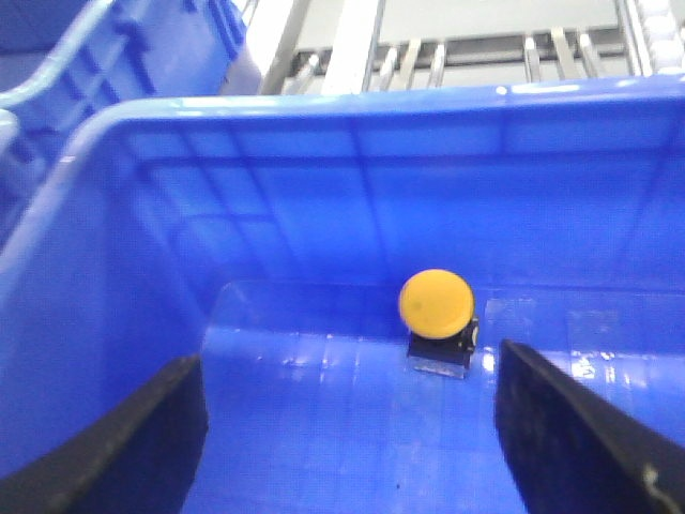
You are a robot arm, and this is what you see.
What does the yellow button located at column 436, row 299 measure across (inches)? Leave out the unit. 1.5
